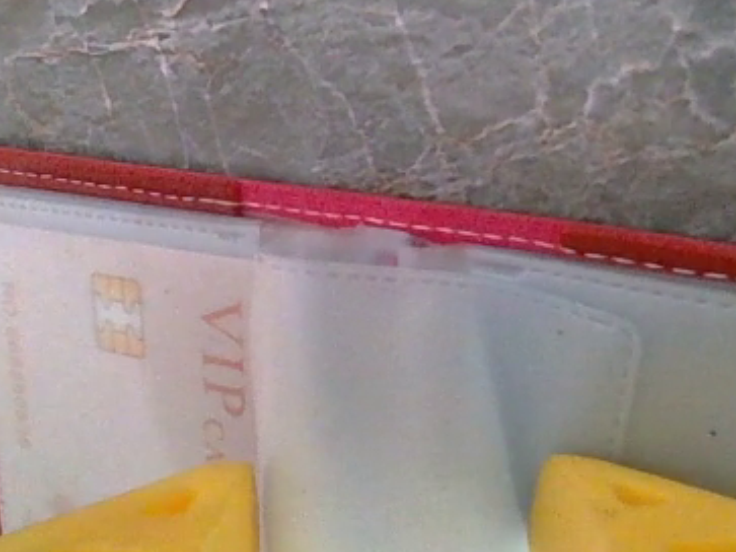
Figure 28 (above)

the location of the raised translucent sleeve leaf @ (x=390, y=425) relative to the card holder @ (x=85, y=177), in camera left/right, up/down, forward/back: 1.8 inches to the right, 1.2 inches down and 0.8 inches back
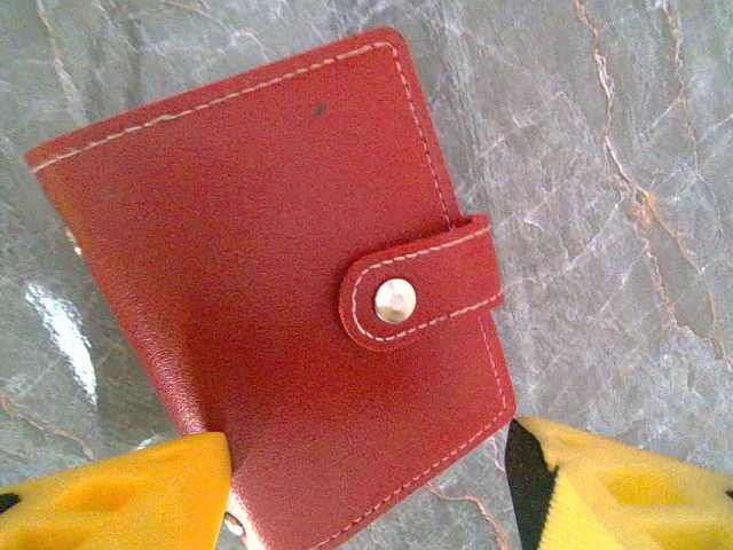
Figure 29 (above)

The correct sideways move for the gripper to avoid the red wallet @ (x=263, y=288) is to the right.
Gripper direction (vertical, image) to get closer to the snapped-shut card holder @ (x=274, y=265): up.
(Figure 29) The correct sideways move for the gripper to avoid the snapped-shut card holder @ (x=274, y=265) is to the right.
